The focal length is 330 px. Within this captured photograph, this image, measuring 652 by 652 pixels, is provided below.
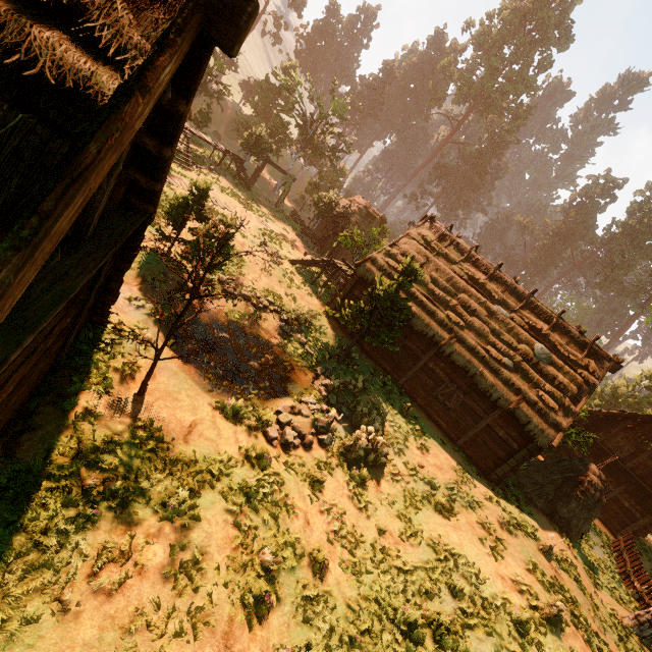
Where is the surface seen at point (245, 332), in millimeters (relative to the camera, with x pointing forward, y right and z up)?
(14875, -3696, -302)

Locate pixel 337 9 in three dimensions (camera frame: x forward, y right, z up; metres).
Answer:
(58.28, 2.09, 56.55)

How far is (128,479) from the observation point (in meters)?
6.60

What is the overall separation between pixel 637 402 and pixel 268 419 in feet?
168

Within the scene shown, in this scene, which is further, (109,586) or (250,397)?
(250,397)

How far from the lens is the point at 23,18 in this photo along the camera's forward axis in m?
2.16

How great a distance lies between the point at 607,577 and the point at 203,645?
18.1 m

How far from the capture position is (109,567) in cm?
526

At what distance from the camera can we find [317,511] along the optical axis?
899 centimetres

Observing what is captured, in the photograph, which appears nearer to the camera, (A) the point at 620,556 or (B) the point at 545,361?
(B) the point at 545,361

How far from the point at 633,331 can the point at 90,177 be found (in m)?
106

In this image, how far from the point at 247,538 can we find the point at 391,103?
8053 cm

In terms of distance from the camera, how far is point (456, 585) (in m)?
8.36

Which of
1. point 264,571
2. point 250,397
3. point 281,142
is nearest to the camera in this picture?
point 264,571

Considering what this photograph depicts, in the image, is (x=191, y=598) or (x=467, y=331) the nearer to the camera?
(x=191, y=598)

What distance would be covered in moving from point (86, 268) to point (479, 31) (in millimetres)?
72585

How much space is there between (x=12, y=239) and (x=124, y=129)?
1220 mm

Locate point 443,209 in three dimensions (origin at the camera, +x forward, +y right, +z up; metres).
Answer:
(68.69, 24.79, 24.58)

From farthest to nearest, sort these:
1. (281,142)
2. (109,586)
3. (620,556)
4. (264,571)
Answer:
(281,142)
(620,556)
(264,571)
(109,586)

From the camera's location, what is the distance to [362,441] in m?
11.5

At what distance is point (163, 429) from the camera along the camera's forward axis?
8.16m

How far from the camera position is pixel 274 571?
6.77m

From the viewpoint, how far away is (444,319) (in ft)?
53.9
